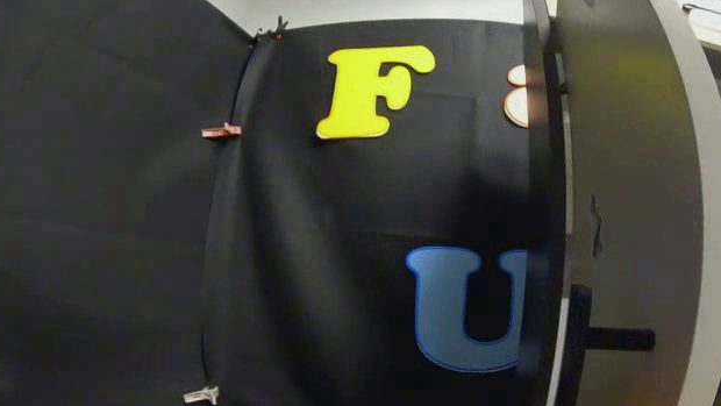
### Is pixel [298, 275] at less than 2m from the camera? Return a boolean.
True

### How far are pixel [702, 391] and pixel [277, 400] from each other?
Somewhere around 0.937m.

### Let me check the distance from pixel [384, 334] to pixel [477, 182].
Around 0.464m.

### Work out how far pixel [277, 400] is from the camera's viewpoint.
0.795m, roughly.

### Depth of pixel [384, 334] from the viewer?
That's 0.814m.

